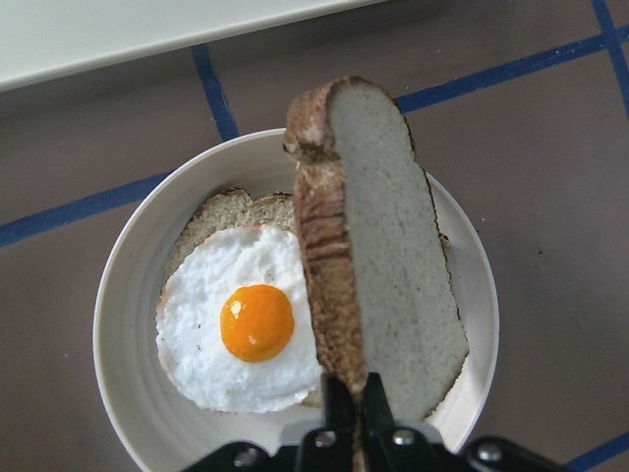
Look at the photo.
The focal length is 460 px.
[INFO] viewer distance to the spot at pixel column 173, row 183: 0.212 metres
[INFO] real distance the spot at pixel column 494, row 131 to the spot at pixel column 558, row 132: 0.042 metres
[INFO] the spot at pixel column 523, row 439 or the spot at pixel column 22, row 37 farther away: the spot at pixel column 523, row 439
[INFO] the spot at pixel column 408, row 22 range from camera: 0.262 metres
[INFO] viewer distance to the spot at pixel column 558, row 132: 0.275 metres
